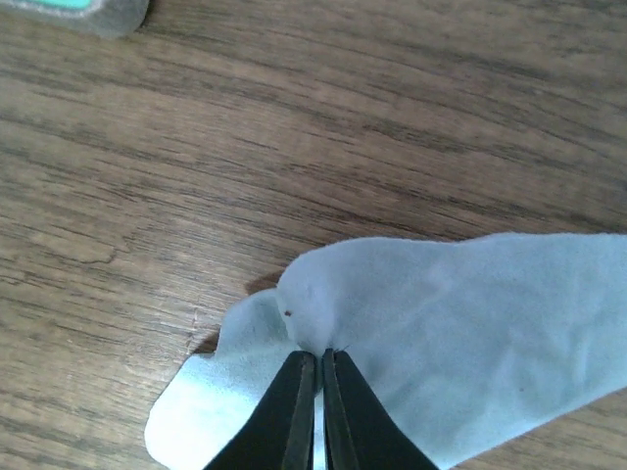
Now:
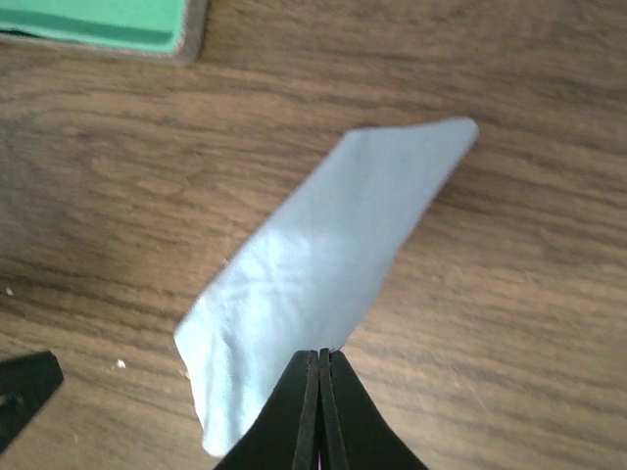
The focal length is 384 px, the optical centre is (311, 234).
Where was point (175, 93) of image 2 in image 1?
[101, 86]
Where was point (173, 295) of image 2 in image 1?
[96, 415]
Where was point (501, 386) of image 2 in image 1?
out of view
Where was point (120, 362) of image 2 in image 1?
out of view
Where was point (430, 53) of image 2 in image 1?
[568, 65]
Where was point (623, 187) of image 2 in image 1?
out of view
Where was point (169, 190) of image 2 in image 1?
[90, 253]
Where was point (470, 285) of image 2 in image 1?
[573, 438]
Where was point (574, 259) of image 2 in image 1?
out of view
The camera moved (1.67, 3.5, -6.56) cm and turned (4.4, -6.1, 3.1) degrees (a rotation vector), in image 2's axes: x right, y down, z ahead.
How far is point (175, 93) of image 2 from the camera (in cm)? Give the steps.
In image 1: (101, 86)
Lens distortion: small
Without the rotation = (101, 86) rotated by (-4.4, 6.1, -3.1) degrees = (149, 135)
Disparity in y = 135 - 93 = 42 px
Pixels from centre = 135 - 234 = -99 px
Depth = (focal length * move down - pixels from centre * move ahead) / disparity = (384 * 3.5 - (-99) * (-6.56)) / 42 = (1344 - 649.44) / 42 = 694.56 / 42 = 16.5 cm
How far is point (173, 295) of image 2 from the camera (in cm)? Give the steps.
In image 1: (96, 415)
Lens distortion: small
Without the rotation = (96, 415) rotated by (-4.4, 6.1, -3.1) degrees = (150, 452)
Disparity in y = 452 - 295 = 157 px
Pixels from centre = 452 - 234 = 218 px
Depth = (focal length * move down - pixels from centre * move ahead) / disparity = (384 * 3.5 - 218 * (-6.56)) / 157 = (1344 - (-1430.08)) / 157 = 2774.08 / 157 = 17.7 cm
